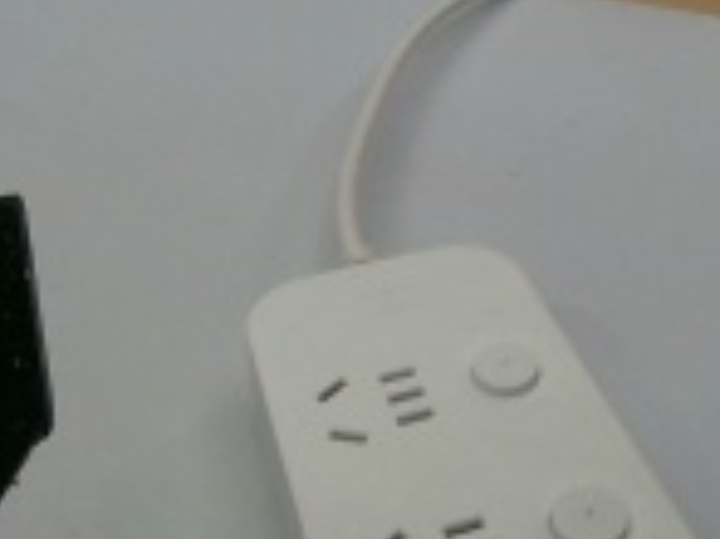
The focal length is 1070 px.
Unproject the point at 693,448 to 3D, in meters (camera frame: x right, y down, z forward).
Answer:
(0.082, 0.044, 0.257)

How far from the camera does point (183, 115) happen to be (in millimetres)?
409

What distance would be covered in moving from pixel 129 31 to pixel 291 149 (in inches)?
5.24

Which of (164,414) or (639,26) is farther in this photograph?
(639,26)

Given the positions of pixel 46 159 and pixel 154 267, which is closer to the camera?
pixel 154 267

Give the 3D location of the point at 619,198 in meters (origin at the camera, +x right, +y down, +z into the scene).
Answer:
(0.086, -0.024, 0.346)

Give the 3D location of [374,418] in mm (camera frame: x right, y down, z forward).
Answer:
(4, 31, 225)

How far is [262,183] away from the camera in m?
0.36

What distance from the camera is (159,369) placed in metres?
0.29

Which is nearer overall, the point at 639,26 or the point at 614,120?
the point at 614,120

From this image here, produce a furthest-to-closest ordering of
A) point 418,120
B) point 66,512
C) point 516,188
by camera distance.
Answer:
1. point 418,120
2. point 516,188
3. point 66,512

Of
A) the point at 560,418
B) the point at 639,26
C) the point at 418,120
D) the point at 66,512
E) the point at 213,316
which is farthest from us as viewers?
the point at 639,26

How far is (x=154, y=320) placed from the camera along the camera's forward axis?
12.24 inches

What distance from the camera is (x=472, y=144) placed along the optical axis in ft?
1.25

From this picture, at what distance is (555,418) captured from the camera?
220 millimetres

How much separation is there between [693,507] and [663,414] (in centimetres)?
3.0

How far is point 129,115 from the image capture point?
0.41 meters

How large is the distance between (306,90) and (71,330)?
153 millimetres

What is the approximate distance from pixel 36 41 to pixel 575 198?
0.26m

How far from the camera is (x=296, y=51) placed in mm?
451

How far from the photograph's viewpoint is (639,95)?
0.40 m

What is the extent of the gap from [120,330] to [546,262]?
126mm

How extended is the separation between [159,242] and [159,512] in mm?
111
